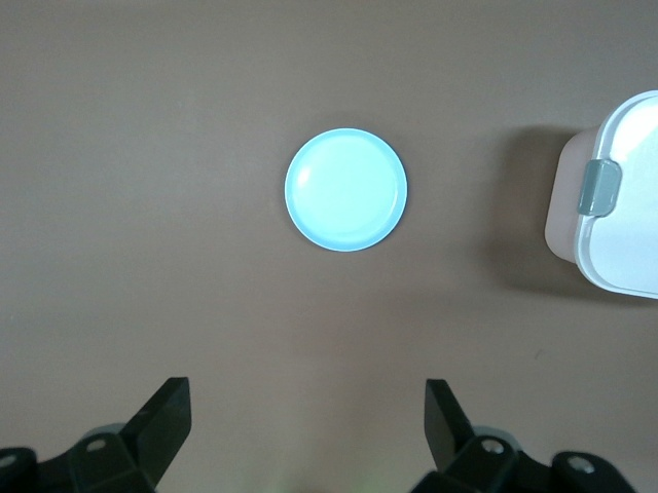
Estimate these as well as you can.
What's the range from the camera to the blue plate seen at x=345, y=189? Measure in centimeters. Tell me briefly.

I'd estimate 61.9 centimeters.

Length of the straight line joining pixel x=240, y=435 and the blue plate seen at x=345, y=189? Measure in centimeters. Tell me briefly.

Around 45.9 centimeters, point to point.

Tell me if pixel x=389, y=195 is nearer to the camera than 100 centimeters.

Yep.

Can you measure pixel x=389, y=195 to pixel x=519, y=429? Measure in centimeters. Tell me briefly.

Best guess: 45.3 centimeters.

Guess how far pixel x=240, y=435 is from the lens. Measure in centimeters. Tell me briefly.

That's 68.6 centimeters.

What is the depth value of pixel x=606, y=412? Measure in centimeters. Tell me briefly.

65.8 centimeters or so.

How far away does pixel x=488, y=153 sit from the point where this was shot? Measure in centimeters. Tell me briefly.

Approximately 61.1 centimeters.

